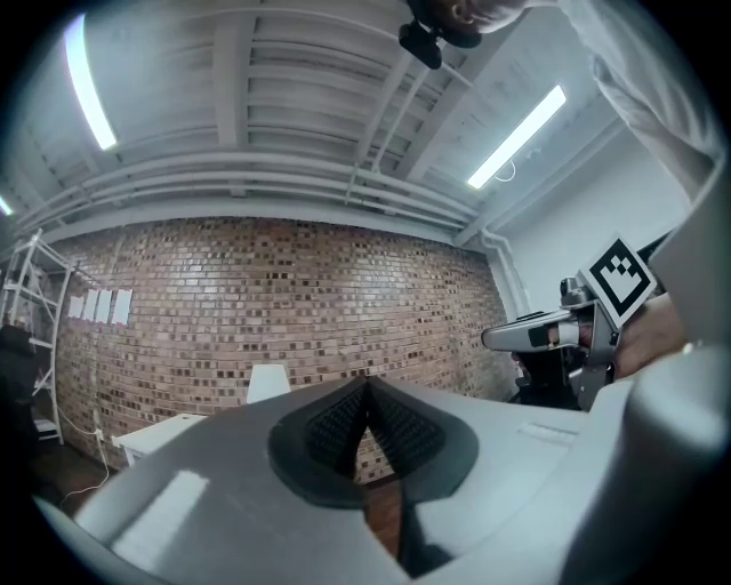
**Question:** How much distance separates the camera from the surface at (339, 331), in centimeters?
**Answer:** The estimated depth of the surface at (339, 331) from the camera is 130.8 cm.

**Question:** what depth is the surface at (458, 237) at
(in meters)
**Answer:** The distance between the lens and the surface at (458, 237) is 2.315 m.

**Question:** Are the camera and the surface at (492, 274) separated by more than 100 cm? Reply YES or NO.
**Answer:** YES.

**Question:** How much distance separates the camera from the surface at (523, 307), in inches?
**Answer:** Relative to the camera, the surface at (523, 307) sits at a depth of 75.5 in.

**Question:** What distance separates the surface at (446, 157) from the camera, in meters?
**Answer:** From the viewpoint of this photo, the surface at (446, 157) is 1.635 m away.

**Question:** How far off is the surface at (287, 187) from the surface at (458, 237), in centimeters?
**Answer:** Between the surface at (458, 237) and the surface at (287, 187), the distance is 230.0 cm.

